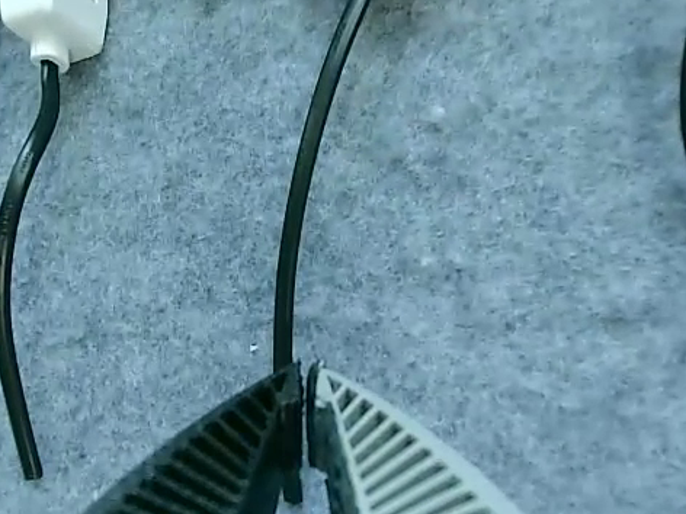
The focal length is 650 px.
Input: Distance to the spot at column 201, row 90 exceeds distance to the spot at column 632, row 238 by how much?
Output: 5.3 cm
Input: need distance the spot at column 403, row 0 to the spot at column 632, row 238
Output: 8.3 cm
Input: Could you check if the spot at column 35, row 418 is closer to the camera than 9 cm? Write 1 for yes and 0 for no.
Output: 0
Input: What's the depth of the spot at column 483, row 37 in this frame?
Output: 16.1 cm
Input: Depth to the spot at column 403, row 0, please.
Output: 17.1 cm
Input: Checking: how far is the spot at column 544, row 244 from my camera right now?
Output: 14.3 cm
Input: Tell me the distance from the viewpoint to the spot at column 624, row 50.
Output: 14.7 cm
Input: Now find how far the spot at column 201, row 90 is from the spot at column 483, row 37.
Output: 8.0 cm
